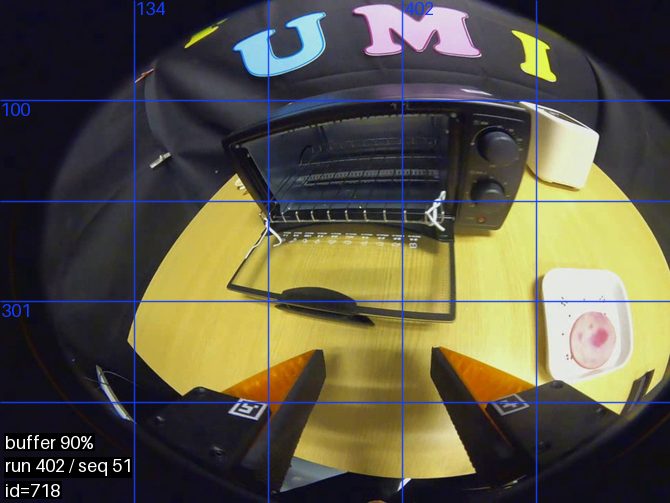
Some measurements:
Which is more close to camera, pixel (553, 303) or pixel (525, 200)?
pixel (553, 303)

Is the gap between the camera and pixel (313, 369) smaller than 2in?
no

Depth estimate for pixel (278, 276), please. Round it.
12in

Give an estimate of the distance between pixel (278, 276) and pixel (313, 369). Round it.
8in

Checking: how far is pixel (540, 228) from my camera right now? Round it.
9in

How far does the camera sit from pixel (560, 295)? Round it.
6in

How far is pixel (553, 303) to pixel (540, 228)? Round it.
6in

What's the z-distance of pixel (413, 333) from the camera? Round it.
8in

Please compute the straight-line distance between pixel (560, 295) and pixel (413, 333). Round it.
7in

